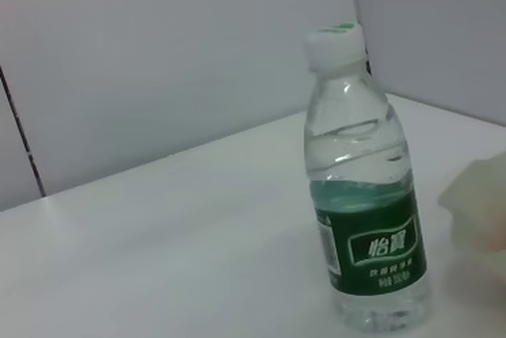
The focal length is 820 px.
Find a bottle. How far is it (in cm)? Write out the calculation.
Location: (357, 160)
Edge pixels: (333, 27), (388, 331)
Span in the image = sqrt((388 - 333)^2 + (331 - 27)^2) = 309 px
True span: about 18.2 cm
Depth = focal length * true span / span in the image = 820 * 18.2 / 309 = 48.3 cm
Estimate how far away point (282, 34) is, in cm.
95.7
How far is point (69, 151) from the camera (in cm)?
90.7
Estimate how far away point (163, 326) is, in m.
0.565
